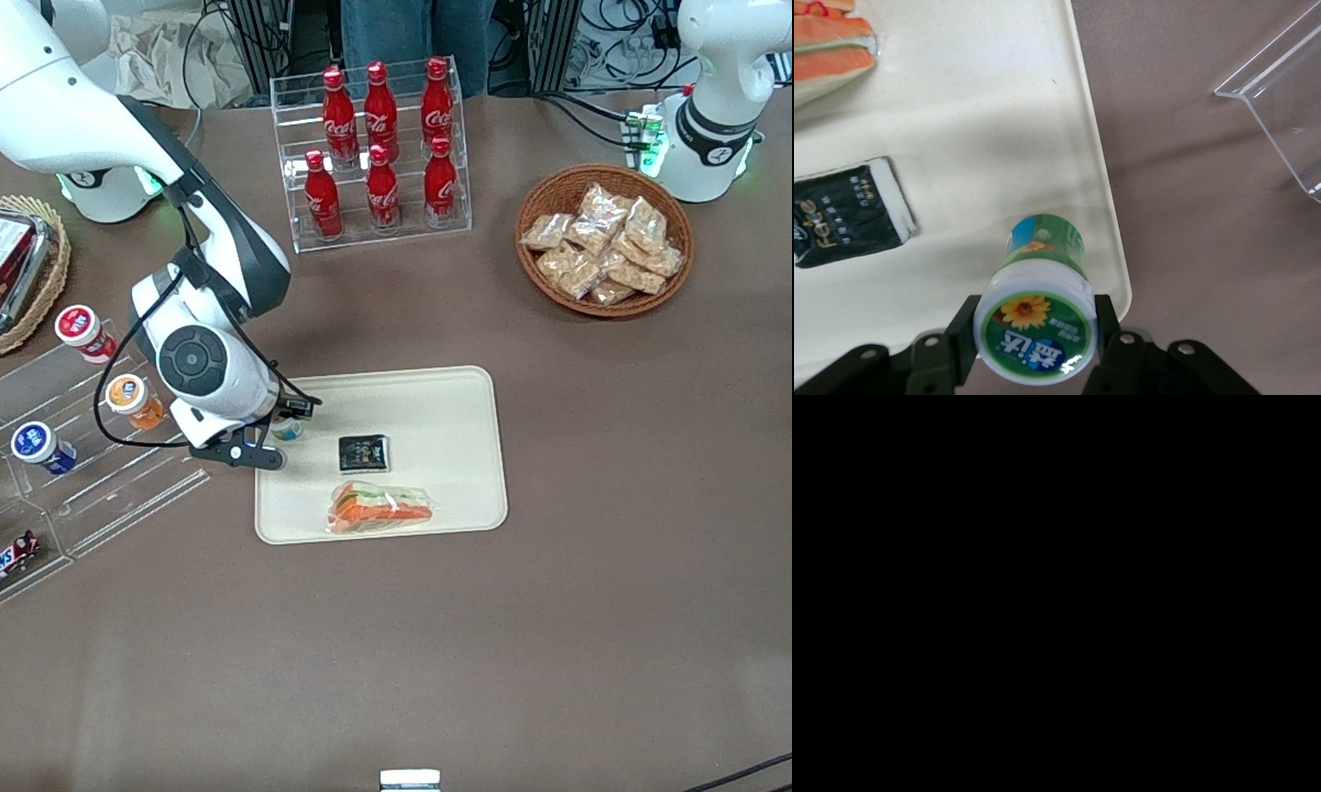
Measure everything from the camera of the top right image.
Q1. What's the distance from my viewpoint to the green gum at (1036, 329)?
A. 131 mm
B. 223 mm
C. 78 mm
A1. A

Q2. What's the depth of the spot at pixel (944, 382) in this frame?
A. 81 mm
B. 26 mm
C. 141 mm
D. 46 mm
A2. A

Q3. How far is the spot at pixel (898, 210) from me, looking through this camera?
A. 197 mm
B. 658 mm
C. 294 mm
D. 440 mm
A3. A

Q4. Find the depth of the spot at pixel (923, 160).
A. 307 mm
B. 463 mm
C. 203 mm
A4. C

